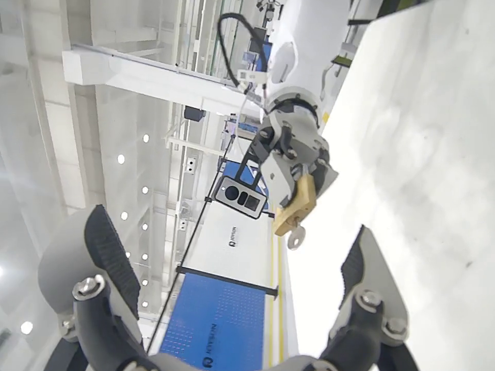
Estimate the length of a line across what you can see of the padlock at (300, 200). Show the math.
Actual size: about 4.9 cm
Edge pixels: (276, 234), (314, 182)
Size in the image = sqrt((314 - 276)^2 + (234 - 182)^2) = 64 px
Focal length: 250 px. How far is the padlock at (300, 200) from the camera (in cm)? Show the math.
Distance = focal length * actual size / size in the image = 250 * 4.9 / 64 = 19.1 cm
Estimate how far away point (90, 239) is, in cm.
8.5
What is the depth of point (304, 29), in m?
0.304
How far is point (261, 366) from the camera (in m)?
2.167
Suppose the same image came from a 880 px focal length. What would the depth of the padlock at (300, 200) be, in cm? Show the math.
Distance = focal length * actual size / size in the image = 880 * 4.9 / 64 = 67.4 cm
